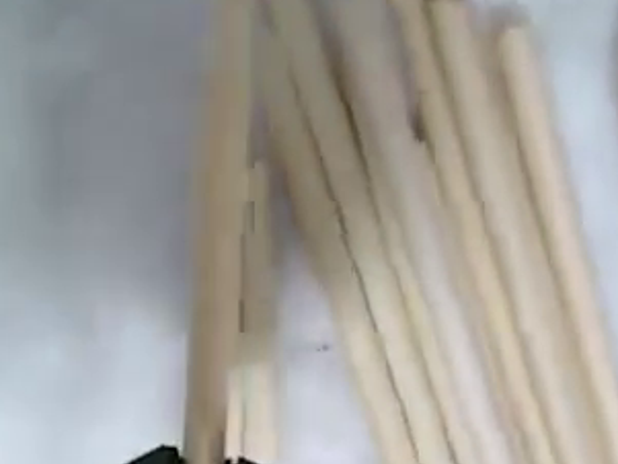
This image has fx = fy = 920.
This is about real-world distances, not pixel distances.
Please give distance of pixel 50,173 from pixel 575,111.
I get 0.081 m.
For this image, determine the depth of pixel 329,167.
Depth: 0.142 m.
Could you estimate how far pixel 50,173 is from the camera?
Somewhere near 0.137 m.
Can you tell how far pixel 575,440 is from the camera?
Depth: 0.154 m.
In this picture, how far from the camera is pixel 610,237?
Estimated at 0.152 m.
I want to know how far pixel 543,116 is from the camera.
Depth: 0.146 m.
